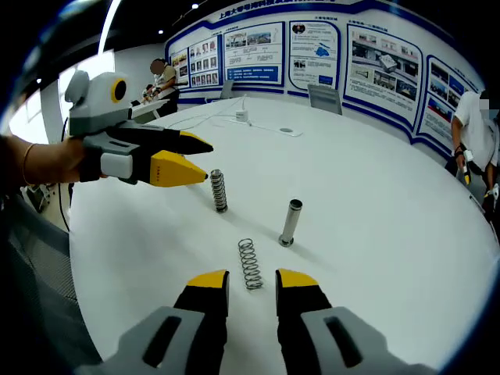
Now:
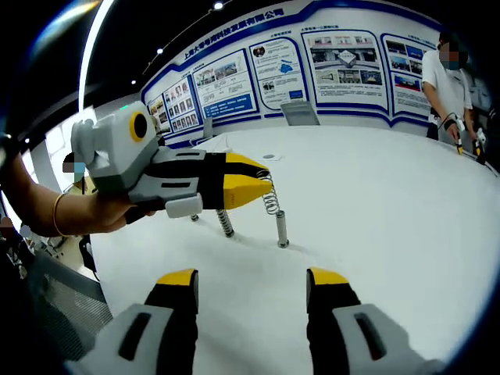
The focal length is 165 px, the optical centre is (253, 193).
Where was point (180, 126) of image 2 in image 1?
[198, 82]
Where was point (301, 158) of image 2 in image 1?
[321, 143]
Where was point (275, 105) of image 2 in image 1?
[301, 85]
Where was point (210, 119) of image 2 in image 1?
[231, 82]
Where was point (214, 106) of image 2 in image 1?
[238, 70]
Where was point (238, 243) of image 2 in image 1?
[229, 223]
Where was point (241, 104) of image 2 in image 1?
[267, 74]
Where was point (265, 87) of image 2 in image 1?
[295, 64]
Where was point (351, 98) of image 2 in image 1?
[381, 102]
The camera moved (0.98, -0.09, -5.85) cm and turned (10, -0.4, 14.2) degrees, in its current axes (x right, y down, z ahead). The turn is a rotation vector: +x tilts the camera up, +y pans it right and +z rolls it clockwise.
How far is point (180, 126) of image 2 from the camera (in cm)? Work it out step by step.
In image 1: (198, 82)
Lens distortion: too large to triangulate
Estimated depth ≈ 320.2 cm
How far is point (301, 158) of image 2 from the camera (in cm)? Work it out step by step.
In image 1: (321, 143)
Lens distortion: too large to triangulate
Estimated depth ≈ 48.9 cm
